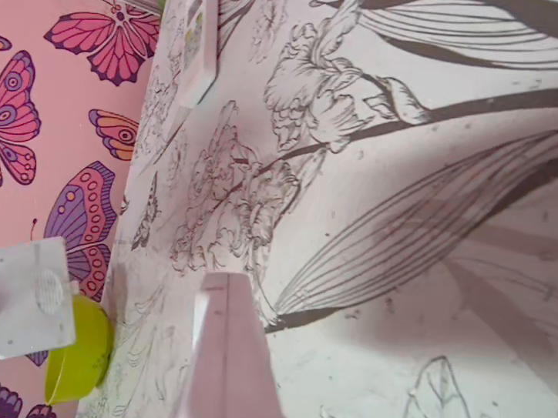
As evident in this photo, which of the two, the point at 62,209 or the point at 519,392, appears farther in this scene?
the point at 62,209

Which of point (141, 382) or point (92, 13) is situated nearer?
point (141, 382)

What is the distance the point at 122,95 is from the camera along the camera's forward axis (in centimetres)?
74.2

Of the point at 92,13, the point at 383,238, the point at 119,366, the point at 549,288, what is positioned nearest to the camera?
the point at 549,288

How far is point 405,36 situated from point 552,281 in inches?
4.81

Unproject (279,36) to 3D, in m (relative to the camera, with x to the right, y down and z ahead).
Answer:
(-0.001, -0.112, 0.354)

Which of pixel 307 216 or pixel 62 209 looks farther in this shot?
pixel 62 209

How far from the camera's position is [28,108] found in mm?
675

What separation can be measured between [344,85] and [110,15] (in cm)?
58.5

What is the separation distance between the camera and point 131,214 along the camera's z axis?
0.613 m

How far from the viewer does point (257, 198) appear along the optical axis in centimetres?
33.4

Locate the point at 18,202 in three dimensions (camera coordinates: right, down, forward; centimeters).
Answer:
(-35.3, -0.8, 66.6)

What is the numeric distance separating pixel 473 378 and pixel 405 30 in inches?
5.52

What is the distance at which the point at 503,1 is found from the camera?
195mm

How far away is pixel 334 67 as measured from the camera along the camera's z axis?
11.20 inches

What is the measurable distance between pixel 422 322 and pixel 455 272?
0.022m

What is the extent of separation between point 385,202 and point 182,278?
0.768 ft

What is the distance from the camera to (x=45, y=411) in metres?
0.682

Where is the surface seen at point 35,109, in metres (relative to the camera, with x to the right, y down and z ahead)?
(-0.340, -0.129, 0.679)

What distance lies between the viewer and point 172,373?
0.396 m

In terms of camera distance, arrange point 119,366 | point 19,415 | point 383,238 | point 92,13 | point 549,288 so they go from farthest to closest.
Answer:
1. point 92,13
2. point 19,415
3. point 119,366
4. point 383,238
5. point 549,288

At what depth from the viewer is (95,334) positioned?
540 millimetres

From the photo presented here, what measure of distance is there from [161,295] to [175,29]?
1.058ft
